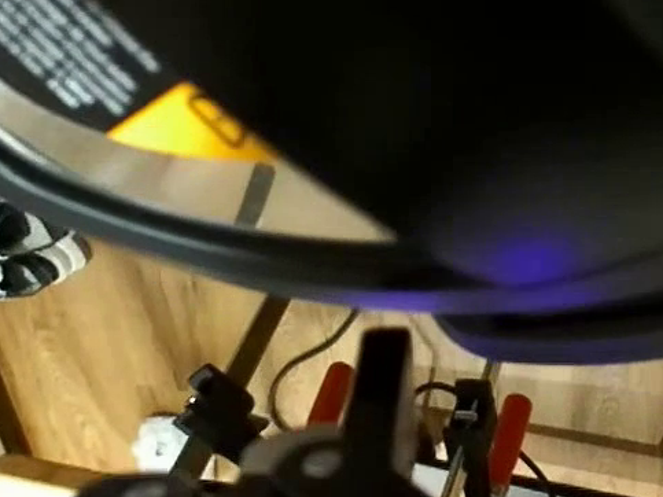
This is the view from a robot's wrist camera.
Operator: What's the depth of pixel (641, 472) in this frame in m? Format: JSON
Robot: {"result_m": 1.62}
Operator: In this picture, how far from the camera is pixel (305, 382) in m? Format: JSON
Robot: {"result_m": 1.75}
Operator: Distance between pixel (29, 24) and pixel (19, 416) please
(in m) Format: JSON
Robot: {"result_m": 2.03}
Operator: What is the depth value of pixel (30, 332) in m? Format: JSON
Robot: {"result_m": 1.90}
Operator: Find the distance between pixel (78, 354) and the camera. (in m) Format: JSON
Robot: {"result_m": 1.89}
